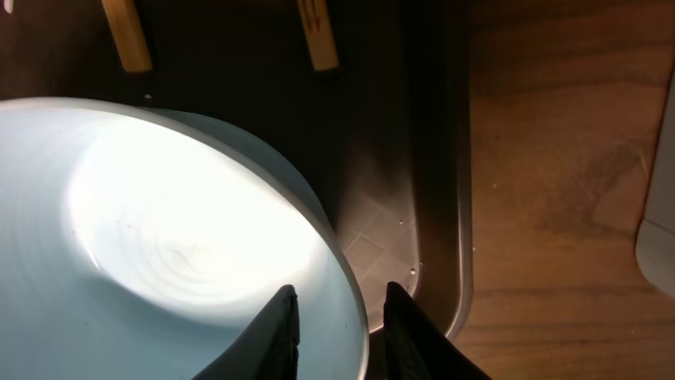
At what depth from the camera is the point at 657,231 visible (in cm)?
11.7

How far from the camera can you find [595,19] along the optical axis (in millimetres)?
99

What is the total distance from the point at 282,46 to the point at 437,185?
2.65 inches

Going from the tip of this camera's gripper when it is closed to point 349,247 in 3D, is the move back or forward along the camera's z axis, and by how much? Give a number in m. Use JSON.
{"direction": "forward", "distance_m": 0.033}

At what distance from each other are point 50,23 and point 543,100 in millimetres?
154

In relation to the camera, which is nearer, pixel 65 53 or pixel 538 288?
pixel 65 53

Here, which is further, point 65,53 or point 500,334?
point 500,334

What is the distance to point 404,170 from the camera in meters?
0.116

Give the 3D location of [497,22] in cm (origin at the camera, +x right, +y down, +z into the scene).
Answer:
(4.8, -4.9, 10.0)

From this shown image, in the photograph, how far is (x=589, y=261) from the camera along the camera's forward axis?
13.0 centimetres

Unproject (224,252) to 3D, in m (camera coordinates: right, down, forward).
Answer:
(-0.041, 0.024, 0.126)

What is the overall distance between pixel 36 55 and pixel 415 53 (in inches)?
4.61

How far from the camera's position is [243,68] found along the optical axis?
0.343ft

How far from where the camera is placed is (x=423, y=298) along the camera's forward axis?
13.4 cm

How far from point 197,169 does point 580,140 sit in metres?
0.127

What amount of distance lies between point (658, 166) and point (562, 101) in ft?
0.134

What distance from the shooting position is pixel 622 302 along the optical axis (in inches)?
5.38

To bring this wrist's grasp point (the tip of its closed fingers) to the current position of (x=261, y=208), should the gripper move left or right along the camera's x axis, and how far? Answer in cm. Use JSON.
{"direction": "left", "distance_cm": 2.5}

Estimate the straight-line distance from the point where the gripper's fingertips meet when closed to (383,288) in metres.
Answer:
0.044

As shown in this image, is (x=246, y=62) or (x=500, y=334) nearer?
(x=246, y=62)

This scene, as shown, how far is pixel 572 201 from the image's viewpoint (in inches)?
4.75

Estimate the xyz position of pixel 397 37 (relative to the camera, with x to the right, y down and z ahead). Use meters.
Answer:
(0.019, -0.045, 0.101)

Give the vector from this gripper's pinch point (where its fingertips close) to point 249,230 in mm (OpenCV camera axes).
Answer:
(-30, -20, 28)

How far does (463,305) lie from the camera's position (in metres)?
0.137

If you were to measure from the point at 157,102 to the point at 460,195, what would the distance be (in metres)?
0.106
